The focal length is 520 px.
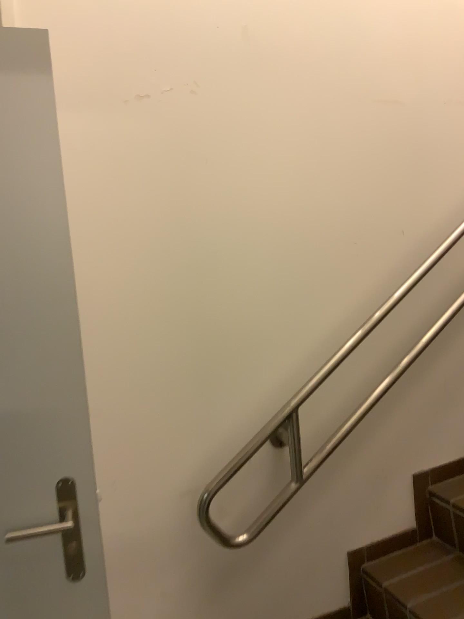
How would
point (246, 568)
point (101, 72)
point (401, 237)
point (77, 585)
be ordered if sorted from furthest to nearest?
point (401, 237) → point (246, 568) → point (101, 72) → point (77, 585)

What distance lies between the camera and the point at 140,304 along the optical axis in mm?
1305

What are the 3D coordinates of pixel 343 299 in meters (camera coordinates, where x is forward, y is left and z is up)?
(1.55, -0.34, 0.01)

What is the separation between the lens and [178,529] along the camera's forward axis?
54.5 inches

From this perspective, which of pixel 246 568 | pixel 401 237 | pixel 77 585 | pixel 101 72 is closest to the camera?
pixel 77 585

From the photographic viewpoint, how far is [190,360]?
1.37 meters

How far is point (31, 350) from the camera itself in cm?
106

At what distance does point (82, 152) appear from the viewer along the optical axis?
1224 millimetres

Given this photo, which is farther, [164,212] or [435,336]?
[435,336]

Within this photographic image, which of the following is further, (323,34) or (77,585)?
(323,34)

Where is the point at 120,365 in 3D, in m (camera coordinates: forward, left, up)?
(1.30, 0.28, -0.16)

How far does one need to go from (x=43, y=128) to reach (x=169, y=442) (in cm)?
81

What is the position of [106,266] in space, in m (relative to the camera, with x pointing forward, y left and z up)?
(1.27, 0.31, 0.09)

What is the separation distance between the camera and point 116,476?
1.31m

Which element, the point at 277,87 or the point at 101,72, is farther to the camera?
the point at 277,87

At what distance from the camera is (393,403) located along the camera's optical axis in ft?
5.40

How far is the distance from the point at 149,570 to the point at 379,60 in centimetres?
158

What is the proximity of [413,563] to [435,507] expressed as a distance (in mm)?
191

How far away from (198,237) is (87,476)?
637mm

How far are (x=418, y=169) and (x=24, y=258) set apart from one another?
1.21 metres

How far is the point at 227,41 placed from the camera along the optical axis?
1.35 m

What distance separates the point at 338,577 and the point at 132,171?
135 centimetres

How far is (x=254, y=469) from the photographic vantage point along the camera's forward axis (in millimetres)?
1469
